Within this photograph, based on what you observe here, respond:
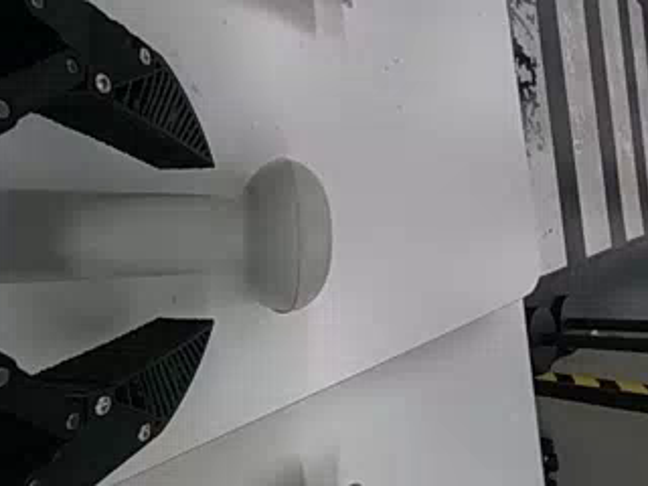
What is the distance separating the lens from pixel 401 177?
0.328 meters

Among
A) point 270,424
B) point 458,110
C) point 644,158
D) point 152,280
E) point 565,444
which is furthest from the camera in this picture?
point 644,158

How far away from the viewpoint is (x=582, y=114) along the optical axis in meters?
2.777

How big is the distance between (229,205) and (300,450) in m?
0.183

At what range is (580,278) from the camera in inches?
101.05

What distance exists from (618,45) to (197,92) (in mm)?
4435

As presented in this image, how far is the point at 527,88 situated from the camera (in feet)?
7.385

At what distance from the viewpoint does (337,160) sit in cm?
28.7

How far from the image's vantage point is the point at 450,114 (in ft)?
1.241

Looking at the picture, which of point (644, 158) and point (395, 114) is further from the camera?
point (644, 158)

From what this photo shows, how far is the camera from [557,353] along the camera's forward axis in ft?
7.172

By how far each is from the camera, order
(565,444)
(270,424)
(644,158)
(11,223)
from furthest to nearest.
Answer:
(644,158) → (565,444) → (270,424) → (11,223)

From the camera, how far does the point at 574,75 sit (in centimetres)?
273.0

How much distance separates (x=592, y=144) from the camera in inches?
113.40

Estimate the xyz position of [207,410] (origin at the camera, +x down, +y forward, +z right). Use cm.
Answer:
(8.2, 22.1, -5.7)

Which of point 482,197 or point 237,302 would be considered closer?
point 237,302

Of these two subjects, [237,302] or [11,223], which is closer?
[11,223]

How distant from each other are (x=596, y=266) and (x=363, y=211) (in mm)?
3033

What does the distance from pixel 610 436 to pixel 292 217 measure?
2.258 m

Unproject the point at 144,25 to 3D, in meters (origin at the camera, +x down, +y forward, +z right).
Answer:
(-0.103, 0.213, -0.085)

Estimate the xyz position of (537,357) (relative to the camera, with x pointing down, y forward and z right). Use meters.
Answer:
(0.550, 2.039, 1.025)

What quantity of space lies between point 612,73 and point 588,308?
2.006m

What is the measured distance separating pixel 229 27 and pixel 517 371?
1.578ft
